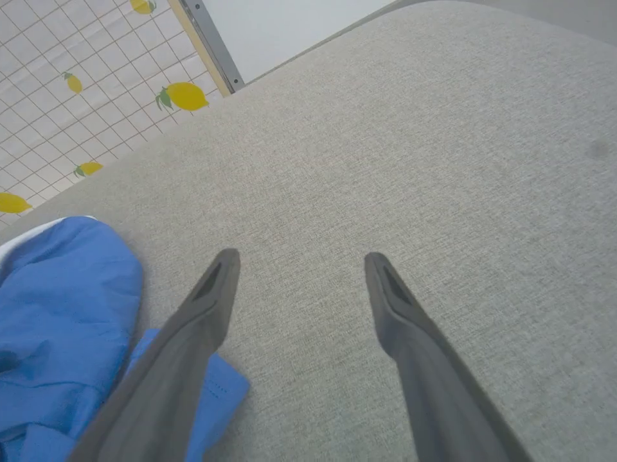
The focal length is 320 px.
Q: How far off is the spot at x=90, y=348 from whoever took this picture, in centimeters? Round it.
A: 17 centimeters
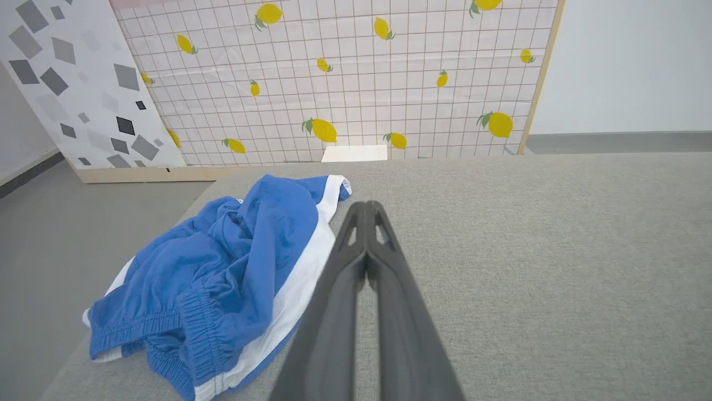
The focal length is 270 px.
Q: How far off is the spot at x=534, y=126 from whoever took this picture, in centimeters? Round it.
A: 107 centimeters
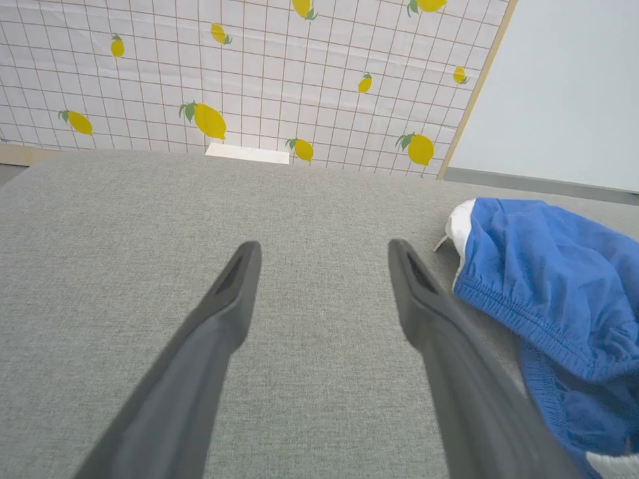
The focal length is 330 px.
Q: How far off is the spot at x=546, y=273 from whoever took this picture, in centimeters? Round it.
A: 22 centimeters
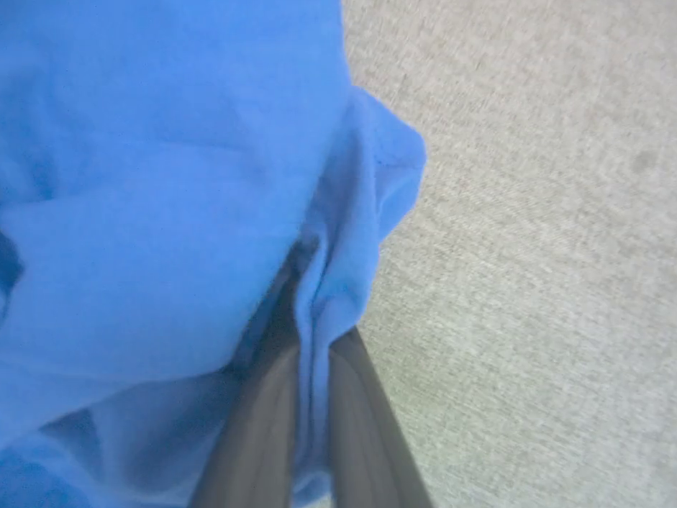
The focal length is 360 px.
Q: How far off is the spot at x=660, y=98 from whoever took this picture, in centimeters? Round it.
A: 15 centimeters
